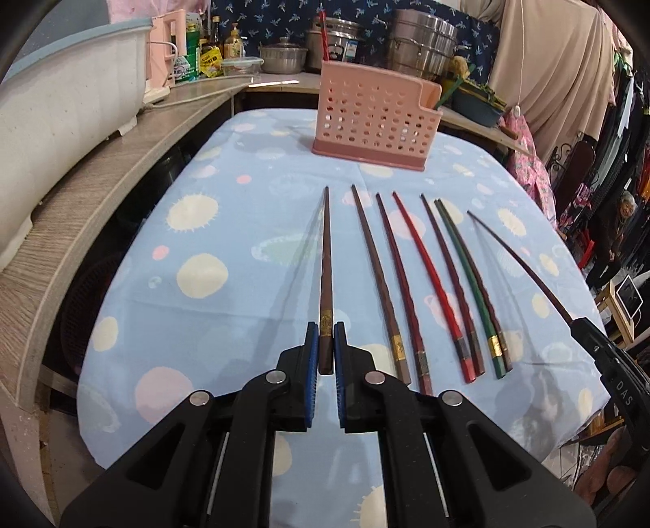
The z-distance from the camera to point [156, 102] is 36.0 cm.
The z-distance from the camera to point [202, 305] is 18.0 cm.
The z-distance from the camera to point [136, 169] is 19.4 cm.
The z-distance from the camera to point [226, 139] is 37.1 cm.
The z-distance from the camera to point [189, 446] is 4.1 cm.
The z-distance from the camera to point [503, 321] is 20.1 cm.
